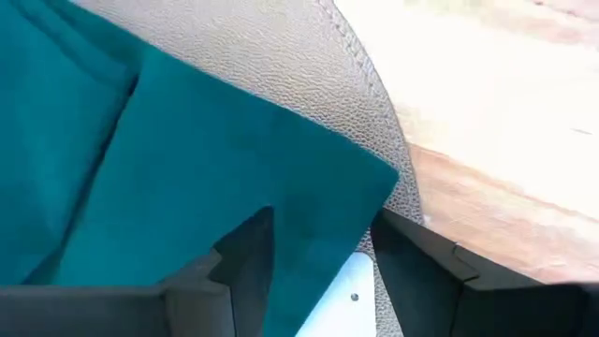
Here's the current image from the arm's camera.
How far away from the viewer does point 456,303 sit (millimeters)? A rough figure will do. Don't use digits.
sixty millimetres
How far away from the viewer does point 244,62 sit (millimeters)? A rough figure will do. Don't use digits.
one hundred twenty-four millimetres
How far away from the viewer does point 523,299 sit (millimeters)? A rough figure will do. Don't use digits.
forty-five millimetres
